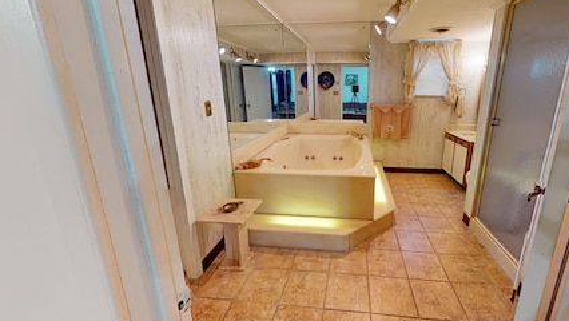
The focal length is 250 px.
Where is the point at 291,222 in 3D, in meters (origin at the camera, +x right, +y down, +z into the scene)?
(0.13, 0.57, 2.47)

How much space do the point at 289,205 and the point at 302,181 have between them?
11.4 inches

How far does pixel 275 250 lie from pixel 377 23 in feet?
10.8

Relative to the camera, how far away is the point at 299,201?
8.28ft

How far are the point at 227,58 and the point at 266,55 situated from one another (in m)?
1.50

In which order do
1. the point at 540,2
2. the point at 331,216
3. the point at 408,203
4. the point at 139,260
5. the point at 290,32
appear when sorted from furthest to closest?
the point at 290,32 → the point at 408,203 → the point at 331,216 → the point at 540,2 → the point at 139,260

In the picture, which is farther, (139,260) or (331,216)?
(331,216)

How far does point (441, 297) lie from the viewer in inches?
63.9

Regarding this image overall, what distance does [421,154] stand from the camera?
147 inches

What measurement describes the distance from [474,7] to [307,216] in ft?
7.90

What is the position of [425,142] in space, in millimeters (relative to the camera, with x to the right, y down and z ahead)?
(2323, -293, 3681)

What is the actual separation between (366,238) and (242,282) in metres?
1.12

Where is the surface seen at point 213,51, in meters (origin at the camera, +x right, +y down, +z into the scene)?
(-0.54, -0.92, 2.22)

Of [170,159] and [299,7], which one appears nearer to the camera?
[170,159]

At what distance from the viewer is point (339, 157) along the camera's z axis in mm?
3768

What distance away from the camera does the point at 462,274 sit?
5.80ft

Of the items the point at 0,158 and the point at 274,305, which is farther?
the point at 274,305

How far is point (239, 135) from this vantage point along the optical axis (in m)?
3.09

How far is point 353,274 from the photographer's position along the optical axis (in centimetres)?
194

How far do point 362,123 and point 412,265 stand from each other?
2.52 m

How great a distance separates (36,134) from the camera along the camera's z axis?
0.47 metres

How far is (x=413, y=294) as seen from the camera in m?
1.68

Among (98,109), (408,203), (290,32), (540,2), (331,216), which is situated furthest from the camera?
(290,32)
